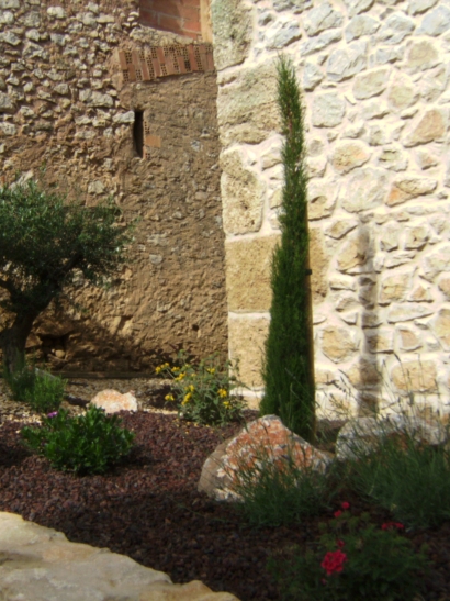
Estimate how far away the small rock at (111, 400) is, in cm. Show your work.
Edges: (90, 402), (138, 402)
Real span ≈ 34.6 cm
Apparent span = 138 - 90 = 48 px
Focal length ≈ 720 px
Distance from the camera = focal length · real span / apparent span = 720 · 34.6 / 48 = 519.0 cm
